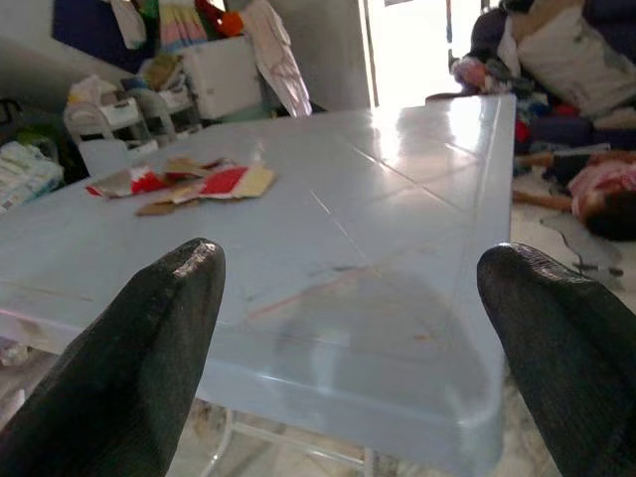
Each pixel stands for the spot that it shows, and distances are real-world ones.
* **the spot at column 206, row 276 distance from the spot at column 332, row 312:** 7.0 inches
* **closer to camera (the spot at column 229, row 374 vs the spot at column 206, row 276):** the spot at column 206, row 276
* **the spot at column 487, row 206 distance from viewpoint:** 13.9 inches
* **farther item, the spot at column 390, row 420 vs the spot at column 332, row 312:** the spot at column 332, row 312
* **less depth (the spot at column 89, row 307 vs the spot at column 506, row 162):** the spot at column 89, row 307
